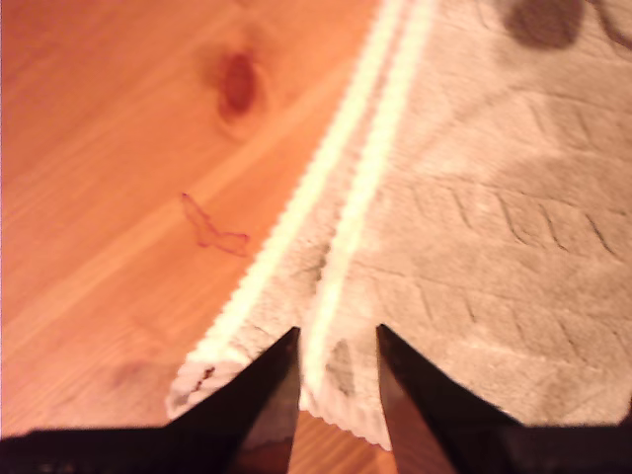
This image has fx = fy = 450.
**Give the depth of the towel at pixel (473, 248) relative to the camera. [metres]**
0.188 m.

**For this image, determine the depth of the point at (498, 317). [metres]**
0.185 m.

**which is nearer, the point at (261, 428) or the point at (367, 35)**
The point at (261, 428).

